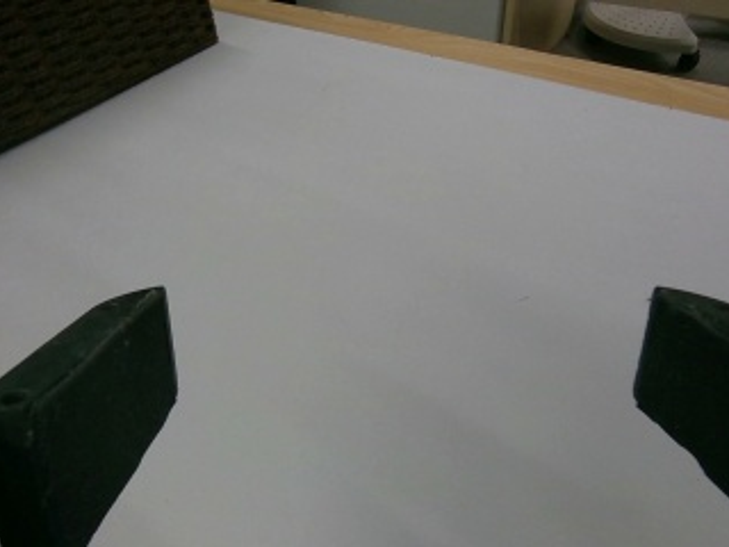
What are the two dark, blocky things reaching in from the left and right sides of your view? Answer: My gripper's fingers
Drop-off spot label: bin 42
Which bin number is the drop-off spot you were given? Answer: Bin 42
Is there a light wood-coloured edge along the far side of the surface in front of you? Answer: Yes, a light wood-coloured edge runs along the far side.
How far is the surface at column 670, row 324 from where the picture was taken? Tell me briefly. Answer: That's 8.3 cm.
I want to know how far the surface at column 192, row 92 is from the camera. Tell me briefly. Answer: About 43.4 cm.
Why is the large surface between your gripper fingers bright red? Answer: The surface between my gripper fingers isn't red; it's white.
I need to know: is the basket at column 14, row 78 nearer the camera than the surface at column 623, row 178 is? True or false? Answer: false
